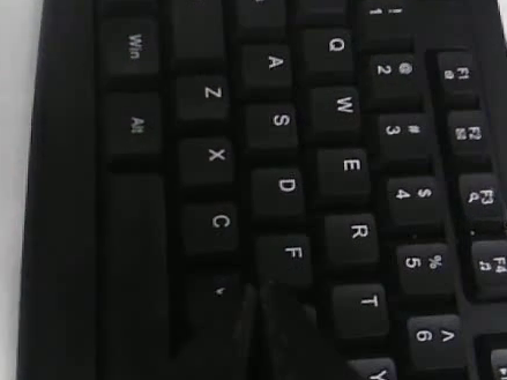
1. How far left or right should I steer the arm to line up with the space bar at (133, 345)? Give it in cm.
Left by 3.0 cm
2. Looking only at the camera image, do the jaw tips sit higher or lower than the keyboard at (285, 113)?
Lower
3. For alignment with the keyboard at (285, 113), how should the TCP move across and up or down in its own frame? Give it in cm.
Right by 0.9 cm / up by 3.9 cm
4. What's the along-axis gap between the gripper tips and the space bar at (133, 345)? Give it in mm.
20 mm
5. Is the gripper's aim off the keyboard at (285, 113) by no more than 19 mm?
No
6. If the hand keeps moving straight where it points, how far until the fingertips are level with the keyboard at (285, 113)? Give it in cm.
5.8 cm
